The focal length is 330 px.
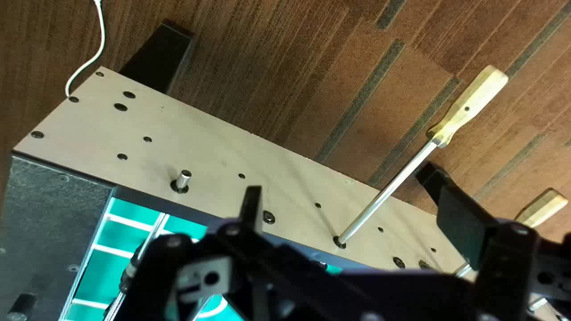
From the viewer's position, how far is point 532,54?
1.331 m

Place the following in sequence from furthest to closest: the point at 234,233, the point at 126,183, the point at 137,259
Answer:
the point at 137,259
the point at 126,183
the point at 234,233

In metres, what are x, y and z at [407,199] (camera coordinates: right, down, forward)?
(0.617, 0.196, 1.688)

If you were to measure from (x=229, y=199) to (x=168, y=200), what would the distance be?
98mm

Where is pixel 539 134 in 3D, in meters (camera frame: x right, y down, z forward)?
(1.203, -0.130, 1.571)

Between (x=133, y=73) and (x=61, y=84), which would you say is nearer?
(x=133, y=73)

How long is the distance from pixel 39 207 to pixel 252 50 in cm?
91.4

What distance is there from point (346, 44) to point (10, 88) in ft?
4.005

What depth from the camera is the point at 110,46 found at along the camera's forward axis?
1126mm

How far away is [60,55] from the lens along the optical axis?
1.124 metres

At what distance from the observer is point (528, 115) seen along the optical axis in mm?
1499

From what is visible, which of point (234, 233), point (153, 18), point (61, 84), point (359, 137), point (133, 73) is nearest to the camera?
point (234, 233)

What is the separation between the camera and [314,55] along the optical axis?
47.93 inches

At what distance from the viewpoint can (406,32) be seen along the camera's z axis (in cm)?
121.4

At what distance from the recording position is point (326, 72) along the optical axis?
1260mm

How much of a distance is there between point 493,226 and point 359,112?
1.291m

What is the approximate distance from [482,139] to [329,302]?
173.3 cm

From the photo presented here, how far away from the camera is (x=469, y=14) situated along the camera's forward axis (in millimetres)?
1209

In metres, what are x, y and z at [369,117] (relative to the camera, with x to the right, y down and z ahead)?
(0.345, -0.188, 1.395)

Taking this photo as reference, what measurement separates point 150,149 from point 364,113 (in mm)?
1042

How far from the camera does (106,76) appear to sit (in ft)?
1.948

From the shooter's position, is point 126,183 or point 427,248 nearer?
point 126,183

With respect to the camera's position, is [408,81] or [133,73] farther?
[408,81]
